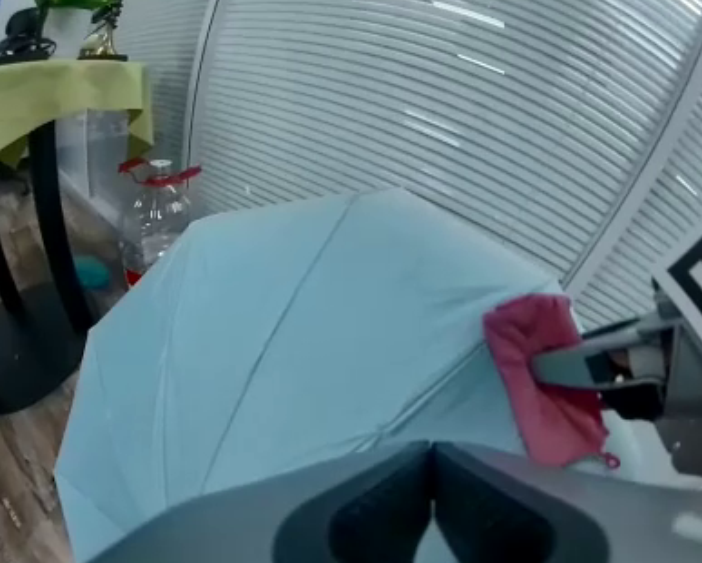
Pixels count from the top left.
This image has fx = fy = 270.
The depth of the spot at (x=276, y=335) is 24.2 cm.
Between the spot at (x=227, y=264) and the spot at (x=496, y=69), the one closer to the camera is the spot at (x=227, y=264).
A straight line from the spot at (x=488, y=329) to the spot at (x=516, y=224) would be 39.6 cm long.
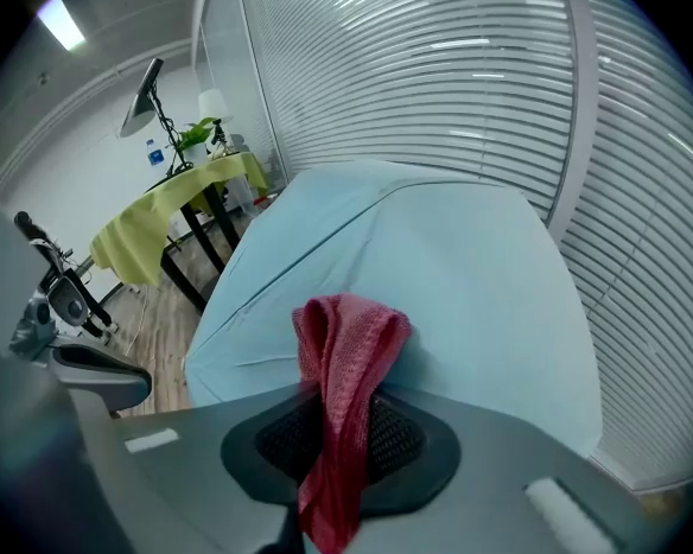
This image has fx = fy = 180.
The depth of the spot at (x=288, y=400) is 7.0 cm.
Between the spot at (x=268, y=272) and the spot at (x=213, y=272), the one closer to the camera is the spot at (x=268, y=272).
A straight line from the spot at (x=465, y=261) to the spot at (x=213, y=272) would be 189.2 cm long.
